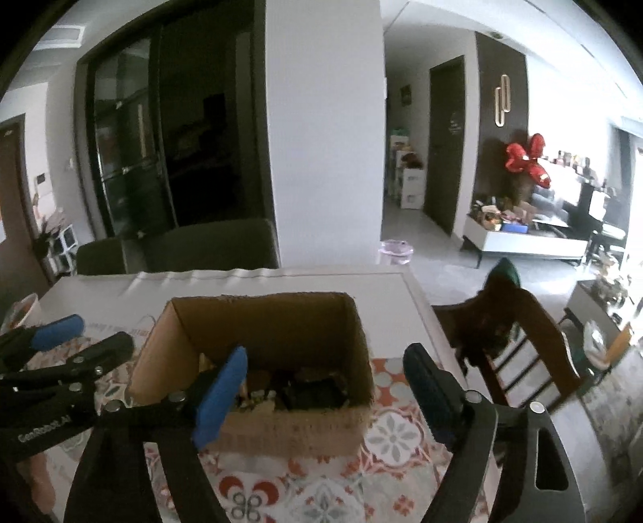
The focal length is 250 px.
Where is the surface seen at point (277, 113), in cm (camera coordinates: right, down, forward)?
(-23.6, -80.5, 101.4)

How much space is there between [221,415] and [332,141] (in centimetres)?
126.4

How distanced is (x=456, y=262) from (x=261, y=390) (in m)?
2.198

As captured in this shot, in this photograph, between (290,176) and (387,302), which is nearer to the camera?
(387,302)

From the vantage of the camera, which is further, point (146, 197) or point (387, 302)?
point (146, 197)

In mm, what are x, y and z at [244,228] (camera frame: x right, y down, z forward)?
(-217, -131, 636)

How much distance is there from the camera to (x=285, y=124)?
105.0cm

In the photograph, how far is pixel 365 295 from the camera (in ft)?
1.712

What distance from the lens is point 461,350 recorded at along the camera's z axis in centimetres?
58.0

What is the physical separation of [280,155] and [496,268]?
108.9 centimetres

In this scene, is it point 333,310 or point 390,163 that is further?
point 390,163

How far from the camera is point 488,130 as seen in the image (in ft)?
5.215

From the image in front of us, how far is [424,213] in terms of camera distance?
3.203 m

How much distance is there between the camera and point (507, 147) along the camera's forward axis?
5.324ft

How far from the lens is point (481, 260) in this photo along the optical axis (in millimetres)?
1968

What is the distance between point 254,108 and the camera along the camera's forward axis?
104.2 centimetres

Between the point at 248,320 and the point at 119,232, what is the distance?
6.383 ft
